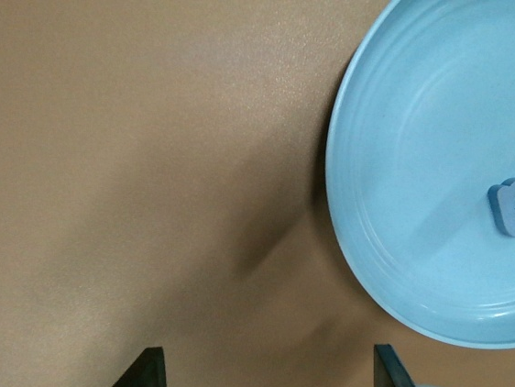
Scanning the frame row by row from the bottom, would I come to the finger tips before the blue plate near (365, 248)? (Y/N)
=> Y
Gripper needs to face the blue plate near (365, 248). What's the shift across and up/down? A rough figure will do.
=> right: 5 cm, up: 4 cm
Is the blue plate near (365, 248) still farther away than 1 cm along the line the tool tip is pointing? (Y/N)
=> Y
